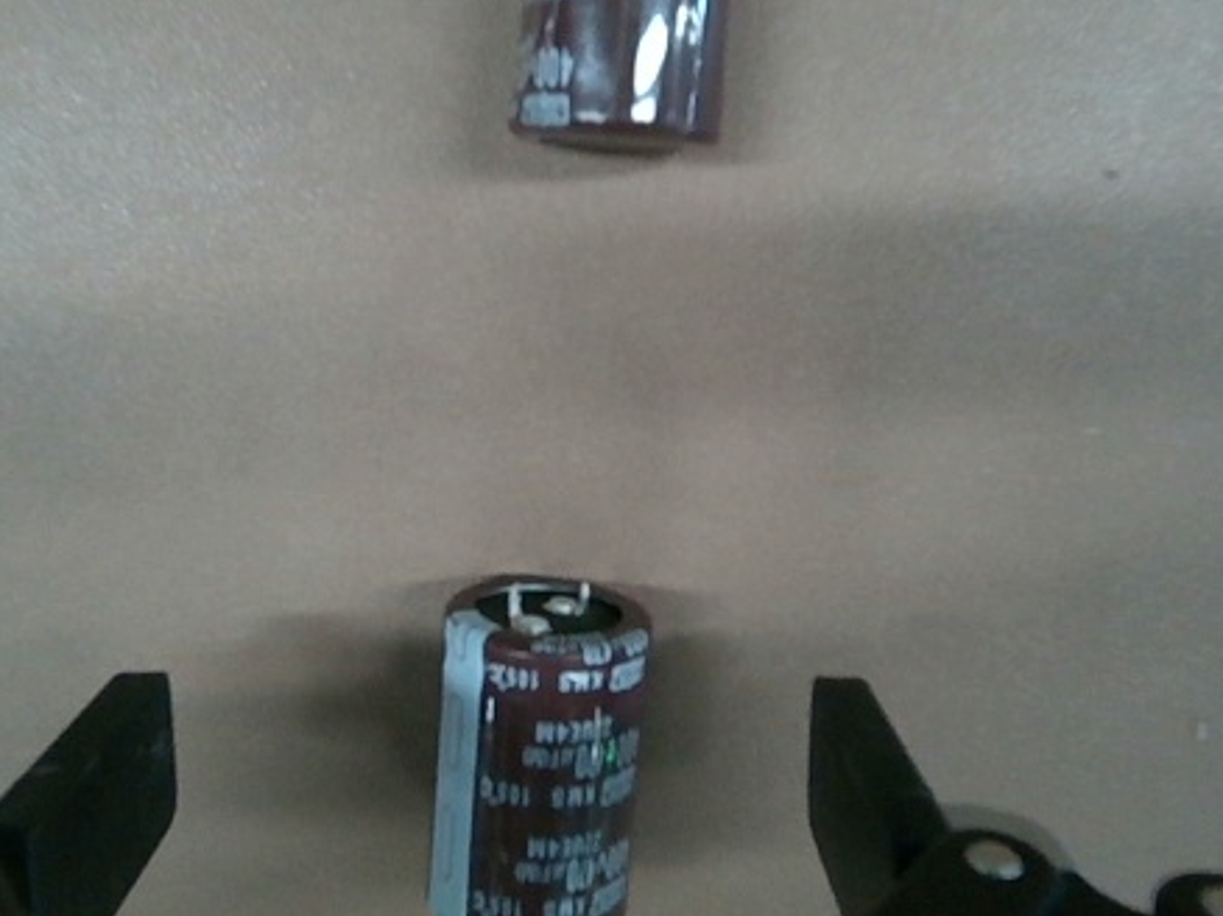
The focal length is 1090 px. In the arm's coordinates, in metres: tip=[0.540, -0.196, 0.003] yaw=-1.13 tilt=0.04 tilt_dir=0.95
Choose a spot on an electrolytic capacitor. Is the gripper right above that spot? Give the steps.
Electrolytic capacitor: at (543, 805)
Spot straight below the gripper: (491, 736)
Error right in the picture ≈ 0.009 m
Error up in the picture ≈ -0.001 m
Picture right, in the arm's axes = (cos(yaw), sin(yaw)) = (cos(-1.13), sin(-1.13)) = (0.427, -0.904)
Picture up, in the arm's axes = (-sin(yaw), cos(yaw)) = (0.904, 0.427)
Move = error right · picture right + error up · picture up = 0.009 · (0.427, -0.904) + (-0.001) · (0.904, 0.427) = (0.003, -0.009) m
New position = tip + move = (0.540, -0.196) + (0.003, -0.009) = (0.543, -0.205) m
Distance to move = √(0.003² + (-0.009)²) = 0.009 m
Lined up (within 0.02 m)? 0.009 < 0.02, so yes
